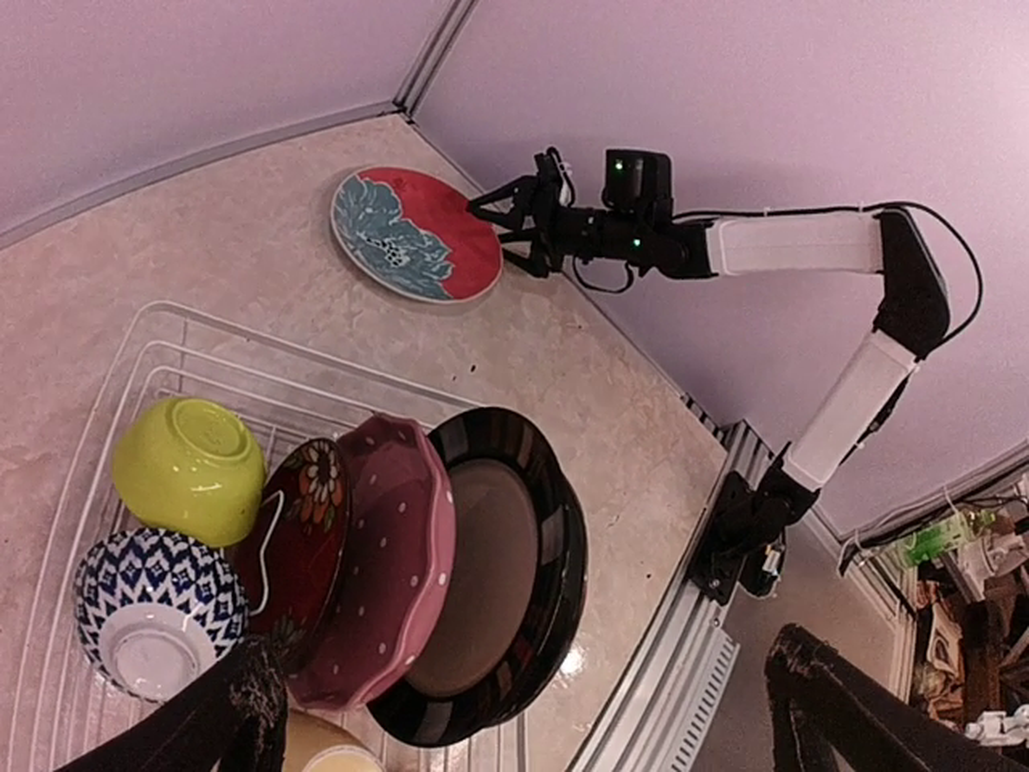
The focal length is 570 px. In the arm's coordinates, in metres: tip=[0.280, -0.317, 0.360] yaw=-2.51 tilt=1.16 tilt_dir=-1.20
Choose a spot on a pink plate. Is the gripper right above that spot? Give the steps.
Pink plate: pixel (397, 555)
Spot straight below the gripper: (277, 710)
Error right in the picture: about 0.031 m
Error up in the picture: about 0.081 m
Picture right, in the arm's axes = (cos(yaw), sin(yaw)) = (cos(-2.51), sin(-2.51)) = (-0.807, -0.590)
Picture up, in the arm's axes = (-sin(yaw), cos(yaw)) = (0.590, -0.807)
Move = error right * picture right + error up * picture up = 0.031 * (-0.807, -0.590) + 0.081 * (0.590, -0.807) = (0.023, -0.084) m
Goal = tip + move = (0.280, -0.317) + (0.023, -0.084) = (0.303, -0.401) m
Length of the move = sqrt(0.023^2 + (-0.084)^2) = 0.087 m
Lined up (within 0.02 m)? 0.087 >= 0.02, so no
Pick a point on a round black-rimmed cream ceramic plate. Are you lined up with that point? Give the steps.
Round black-rimmed cream ceramic plate: pixel (512, 610)
Spot straight below the gripper: (277, 710)
Error right in the picture: about 0.094 m
Error up in the picture: about 0.060 m
Picture right, in the arm's axes = (cos(yaw), sin(yaw)) = (cos(-2.51), sin(-2.51)) = (-0.807, -0.590)
Picture up, in the arm's axes = (-sin(yaw), cos(yaw)) = (0.590, -0.807)
Move = error right * picture right + error up * picture up = 0.094 * (-0.807, -0.590) + 0.060 * (0.590, -0.807) = (-0.040, -0.104) m
Goal = tip + move = (0.280, -0.317) + (-0.040, -0.104) = (0.240, -0.421) m
Length of the move = sqrt((-0.040)^2 + (-0.104)^2) = 0.111 m
Lined up (within 0.02 m)? 0.111 >= 0.02, so no
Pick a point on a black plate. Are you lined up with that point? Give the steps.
Black plate: pixel (502, 435)
Spot straight below the gripper: (277, 710)
Error right in the picture: about 0.089 m
Error up in the picture: about 0.169 m
Picture right, in the arm's axes = (cos(yaw), sin(yaw)) = (cos(-2.51), sin(-2.51)) = (-0.807, -0.590)
Picture up, in the arm's axes = (-sin(yaw), cos(yaw)) = (0.590, -0.807)
Move = error right * picture right + error up * picture up = 0.089 * (-0.807, -0.590) + 0.169 * (0.590, -0.807) = (0.028, -0.189) m
Goal = tip + move = (0.280, -0.317) + (0.028, -0.189) = (0.308, -0.506) m
Length of the move = sqrt(0.028^2 + (-0.189)^2) = 0.191 m
Lined up (within 0.02 m)? 0.191 >= 0.02, so no
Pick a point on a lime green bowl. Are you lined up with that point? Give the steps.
Lime green bowl: pixel (187, 459)
Spot straight below the gripper: (277, 710)
Error right in the picture: about -0.092 m
Error up in the picture: about 0.129 m
Picture right, in the arm's axes = (cos(yaw), sin(yaw)) = (cos(-2.51), sin(-2.51)) = (-0.807, -0.590)
Picture up, in the arm's axes = (-sin(yaw), cos(yaw)) = (0.590, -0.807)
Move = error right * picture right + error up * picture up = -0.092 * (-0.807, -0.590) + 0.129 * (0.590, -0.807) = (0.150, -0.050) m
Goal = tip + move = (0.280, -0.317) + (0.150, -0.050) = (0.430, -0.367) m
Length of the move = sqrt(0.150^2 + (-0.050)^2) = 0.158 m
Lined up (within 0.02 m)? 0.158 >= 0.02, so no
